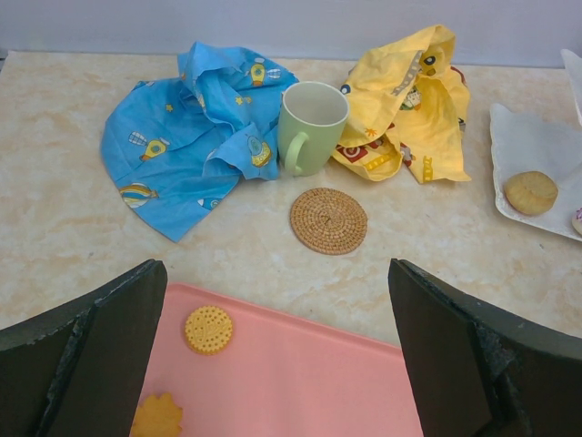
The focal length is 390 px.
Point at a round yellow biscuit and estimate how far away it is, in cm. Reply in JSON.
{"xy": [208, 328], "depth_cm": 38.8}
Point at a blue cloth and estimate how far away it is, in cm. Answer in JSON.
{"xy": [190, 136], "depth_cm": 52.7}
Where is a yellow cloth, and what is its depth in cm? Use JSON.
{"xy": [404, 88], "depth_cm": 53.8}
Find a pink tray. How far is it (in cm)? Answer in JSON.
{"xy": [302, 380], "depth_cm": 38.0}
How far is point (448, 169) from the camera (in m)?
0.558
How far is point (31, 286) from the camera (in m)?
0.401
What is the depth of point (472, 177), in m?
0.576
